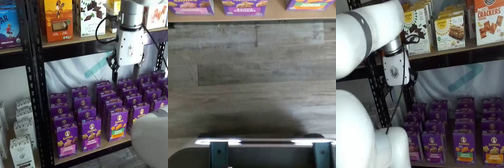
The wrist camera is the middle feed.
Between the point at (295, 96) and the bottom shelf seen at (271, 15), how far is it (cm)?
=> 31.7
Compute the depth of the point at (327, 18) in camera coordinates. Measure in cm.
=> 79.2
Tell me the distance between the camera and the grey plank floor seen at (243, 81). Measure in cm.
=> 83.0
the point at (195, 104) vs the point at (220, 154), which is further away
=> point at (195, 104)
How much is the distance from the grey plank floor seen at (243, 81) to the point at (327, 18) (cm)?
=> 38.7
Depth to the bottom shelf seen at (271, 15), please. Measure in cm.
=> 77.4
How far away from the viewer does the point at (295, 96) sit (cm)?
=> 83.5
